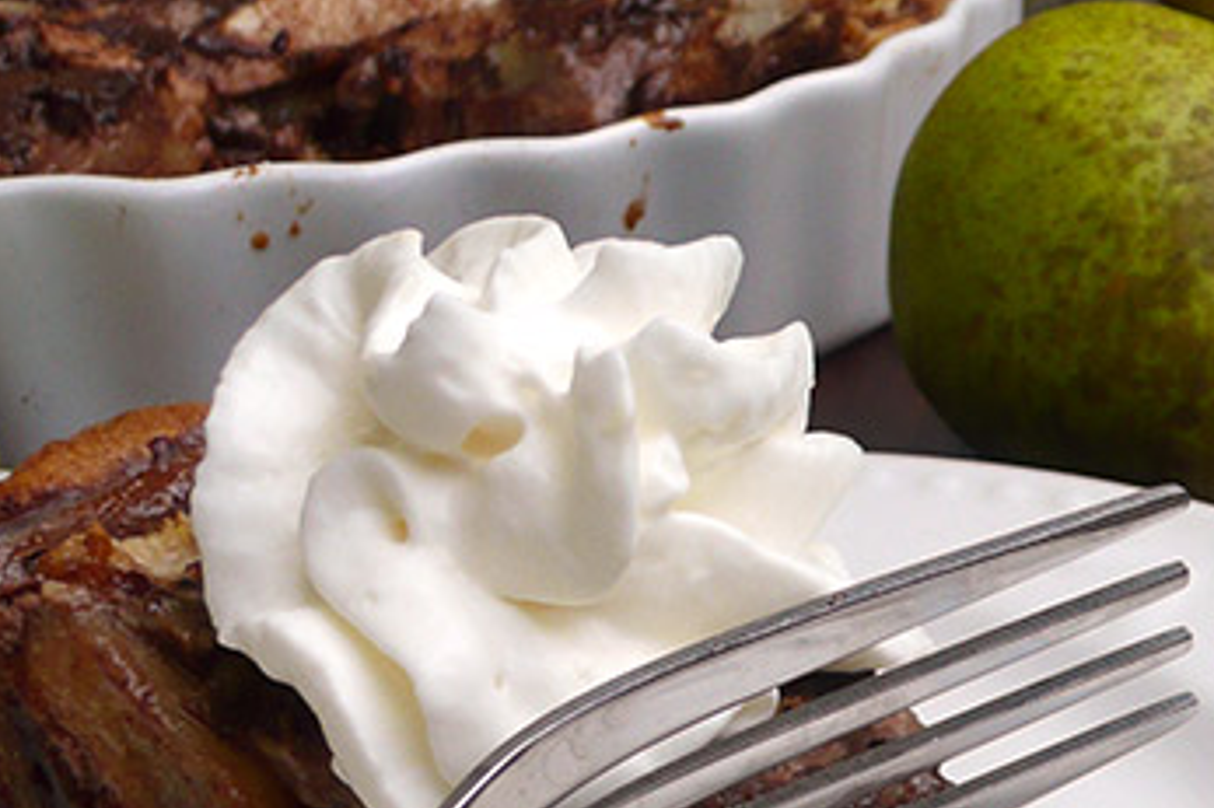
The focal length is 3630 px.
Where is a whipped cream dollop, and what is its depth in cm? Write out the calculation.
Pixel: (498, 487)
Edge pixels: (211, 592), (806, 376)
Apparent size = √((806 − 211)² + (592 − 376)²) = 633 px
True size ≈ 6.2 cm
Depth = focal length × true size ÷ apparent size = 3630 × 6.2 ÷ 633 = 35.6 cm
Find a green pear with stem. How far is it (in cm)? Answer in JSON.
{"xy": [1149, 267], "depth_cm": 45.4}
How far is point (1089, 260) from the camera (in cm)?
45.7
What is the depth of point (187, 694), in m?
0.368
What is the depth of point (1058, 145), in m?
0.463
